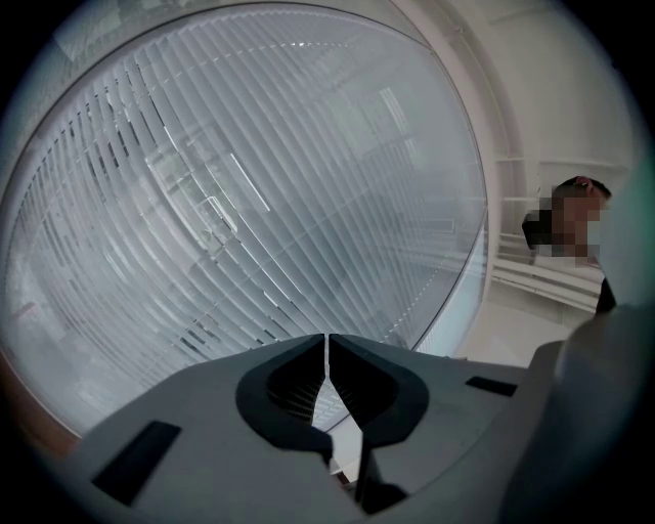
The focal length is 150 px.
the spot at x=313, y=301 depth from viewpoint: 0.20 metres
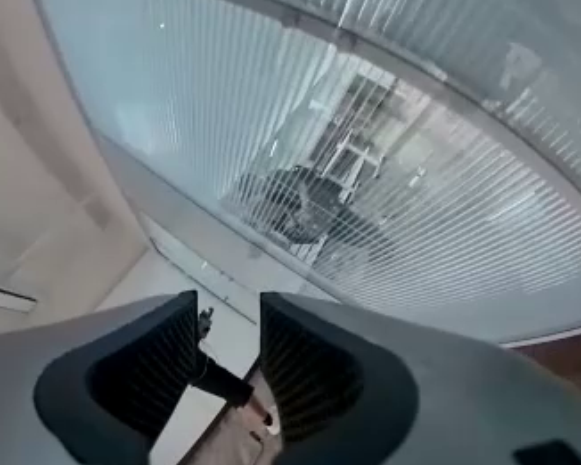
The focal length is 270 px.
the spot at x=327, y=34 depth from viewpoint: 0.35 metres
